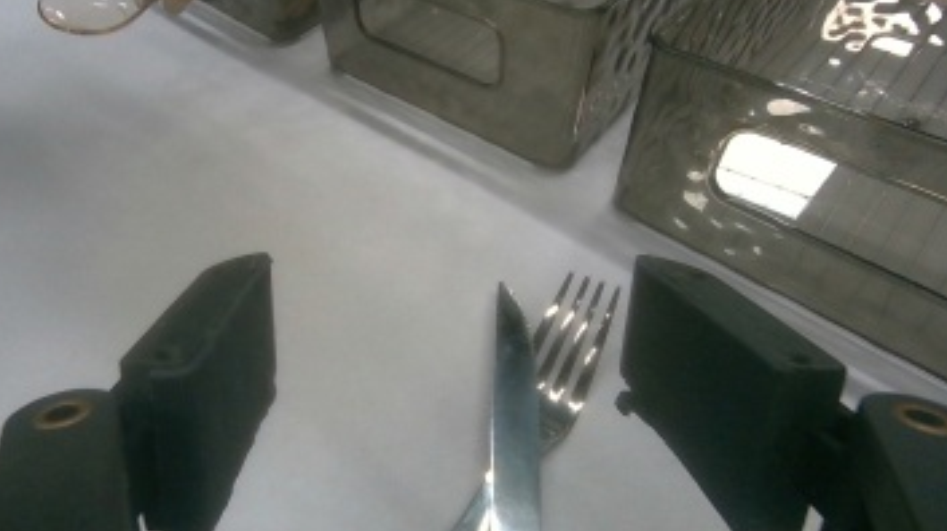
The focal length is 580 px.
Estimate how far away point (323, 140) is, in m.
0.284
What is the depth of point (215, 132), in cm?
29.4
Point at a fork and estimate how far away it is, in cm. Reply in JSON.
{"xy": [562, 382], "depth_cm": 19.2}
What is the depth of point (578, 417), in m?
0.185
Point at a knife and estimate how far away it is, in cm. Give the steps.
Pixel: (513, 473)
Edge pixels: (492, 429), (537, 429)
Size in the image = 537 - 492 = 45 px
Real size: about 1.4 cm
Depth = focal length * real size / size in the image = 580 * 1.4 / 45 = 18.0 cm
